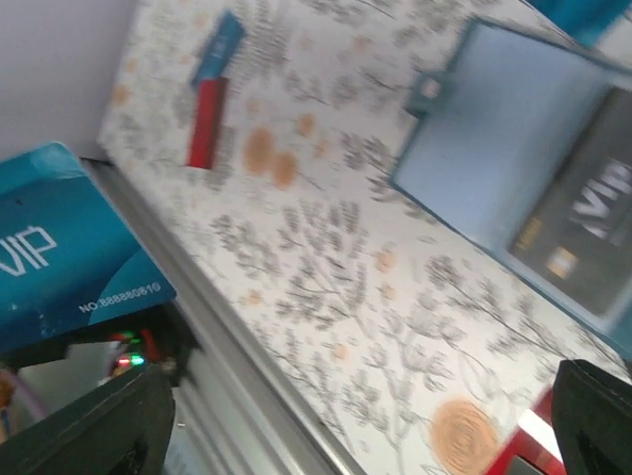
Assuming the blue vip card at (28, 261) does not move, does the gripper need to slide leftward to line up with it? Return a boolean.
True

Moving forward 8cm, would the gripper's fingertips stop short of the blue vip card? Return a boolean.
False

